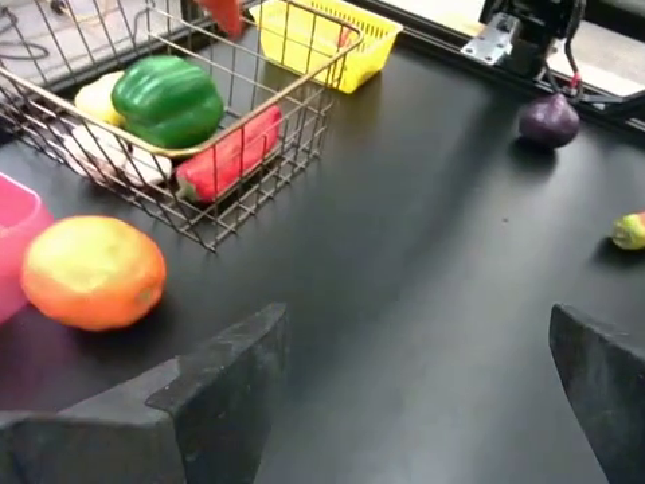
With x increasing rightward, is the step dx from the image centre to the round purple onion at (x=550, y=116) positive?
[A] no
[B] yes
[B]
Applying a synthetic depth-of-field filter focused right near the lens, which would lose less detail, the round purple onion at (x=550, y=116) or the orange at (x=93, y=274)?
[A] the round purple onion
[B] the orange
[B]
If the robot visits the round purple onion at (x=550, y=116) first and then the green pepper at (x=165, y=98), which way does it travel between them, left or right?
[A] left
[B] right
[A]
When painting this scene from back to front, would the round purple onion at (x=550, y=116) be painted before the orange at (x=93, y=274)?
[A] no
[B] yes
[B]
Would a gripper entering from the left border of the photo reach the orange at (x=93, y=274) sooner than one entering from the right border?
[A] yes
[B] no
[A]
